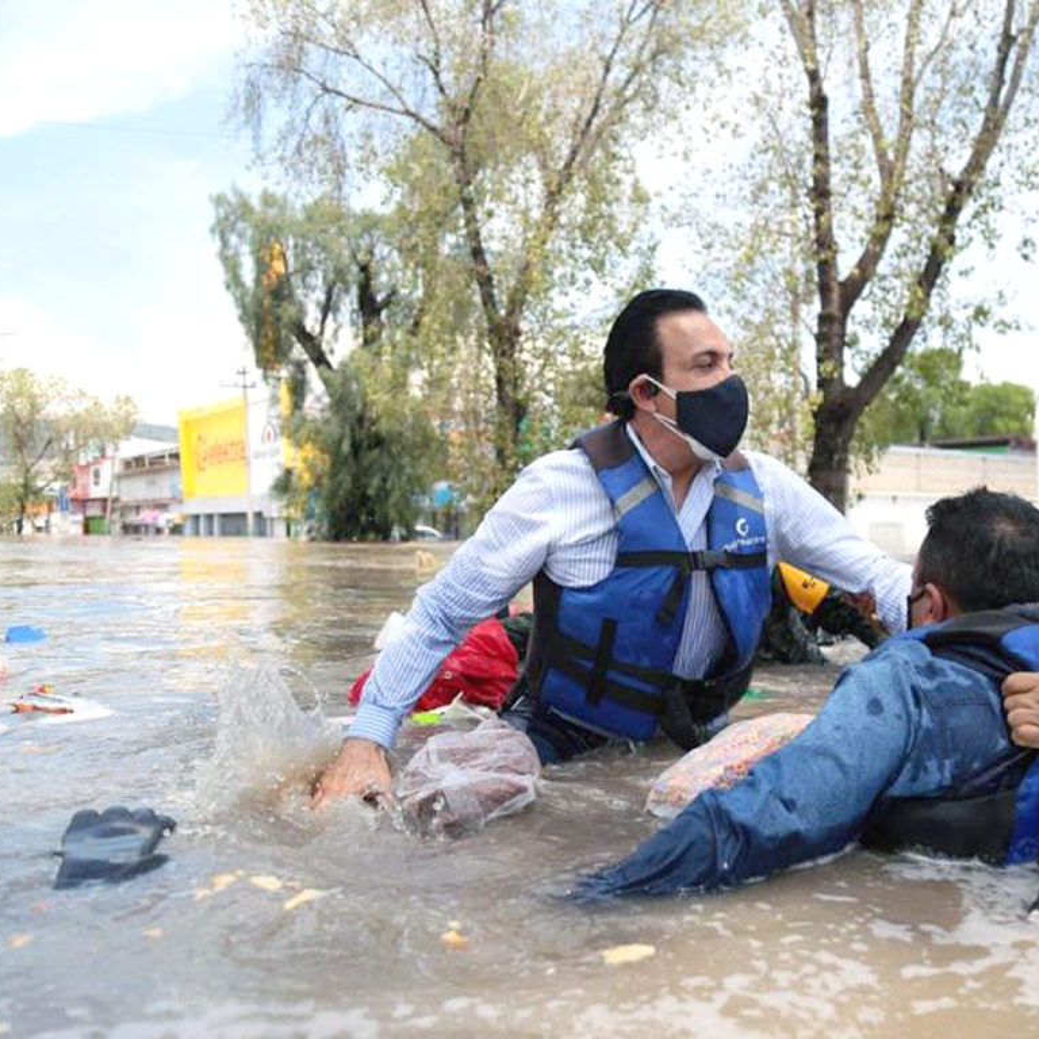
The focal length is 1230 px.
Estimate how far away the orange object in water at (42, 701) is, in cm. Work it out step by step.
Opposite edges: (10, 704), (75, 706)
Actual span ≈ 24.0 cm
Span in the image = √((75 − 10)² + (706 − 704)²) = 65 px
Depth = focal length × actual span / span in the image = 1230 × 24.0 / 65 = 454.2 cm
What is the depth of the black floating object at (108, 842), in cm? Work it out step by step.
Opposite edges: (59, 843), (175, 829)
Actual span ≈ 24.1 cm
Span in the image = √((175 − 59)² + (843 − 829)²) = 117 px
Depth = focal length × actual span / span in the image = 1230 × 24.1 / 117 = 253.4 cm
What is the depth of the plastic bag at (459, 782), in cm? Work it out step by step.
Opposite edges: (394, 798), (538, 754)
Actual span ≈ 37.3 cm
Span in the image = √((538 − 394)² + (798 − 754)²) = 151 px
Depth = focal length × actual span / span in the image = 1230 × 37.3 / 151 = 303.8 cm
